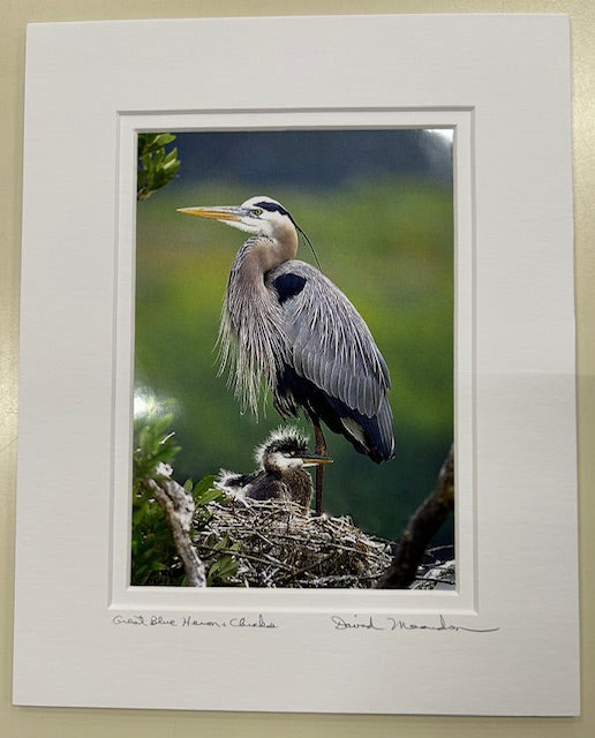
(1) How far back from the lens is the spot at column 364, row 239?
Solution: I'd estimate 39.4 centimeters.
(2) How far back from the lens is the matted photograph located at column 295, row 366?
Solution: I'd estimate 39.7 centimeters.
(3) How far back from the lens is the spot at column 490, row 173?
Solution: I'd estimate 39.0 centimeters.
(4) How far back from the lens is the spot at column 2, row 496?
Solution: I'd estimate 40.3 centimeters.
